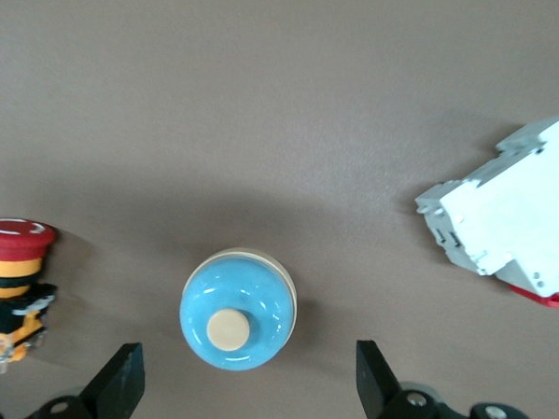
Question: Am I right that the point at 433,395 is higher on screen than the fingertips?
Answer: No.

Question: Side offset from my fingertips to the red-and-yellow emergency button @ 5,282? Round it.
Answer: Left: 13cm.

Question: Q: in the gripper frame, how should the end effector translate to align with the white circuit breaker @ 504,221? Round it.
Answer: Right: 12cm, up: 6cm.

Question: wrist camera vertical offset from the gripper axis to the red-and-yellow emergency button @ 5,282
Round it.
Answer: Up: 2cm.

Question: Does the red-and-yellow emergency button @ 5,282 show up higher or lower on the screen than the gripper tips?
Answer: Higher.

